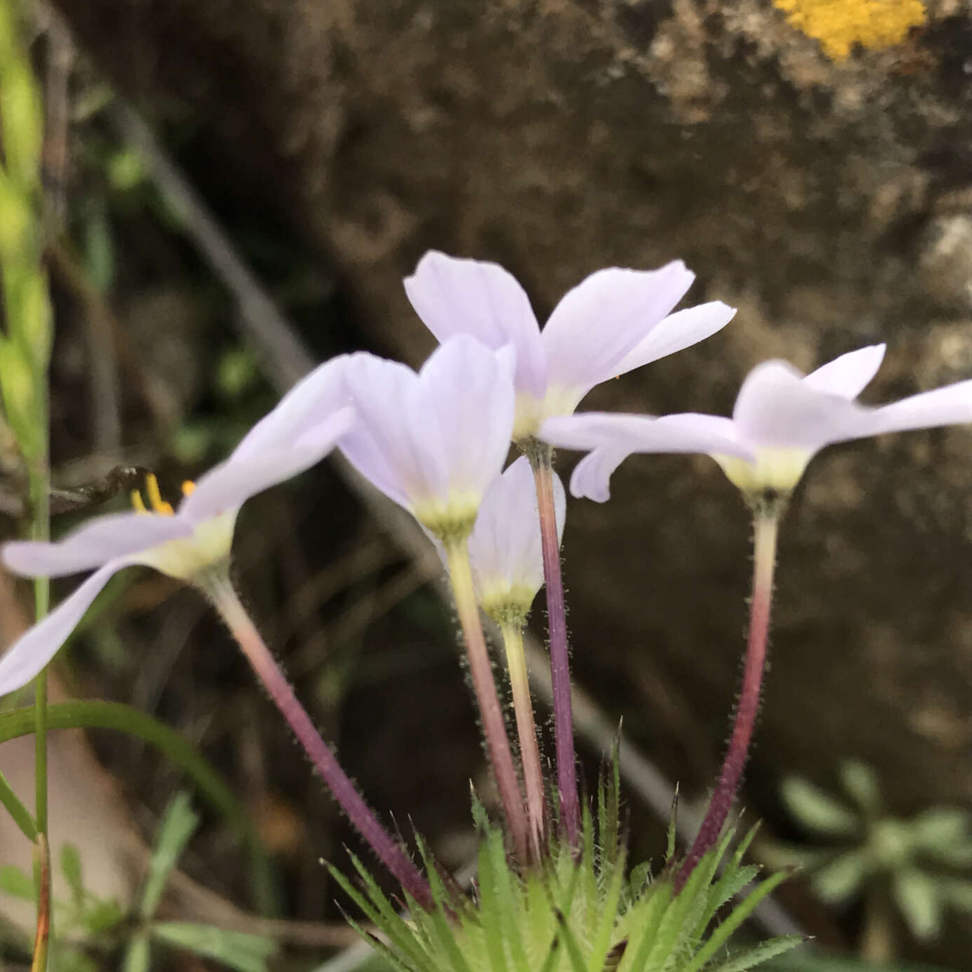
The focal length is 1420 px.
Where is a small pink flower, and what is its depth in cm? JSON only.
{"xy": [572, 327], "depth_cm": 6.6}
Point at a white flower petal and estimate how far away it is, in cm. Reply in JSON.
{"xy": [646, 432], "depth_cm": 6.1}
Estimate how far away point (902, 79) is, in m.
0.086
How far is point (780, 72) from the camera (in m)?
0.088
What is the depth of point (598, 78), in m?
0.093
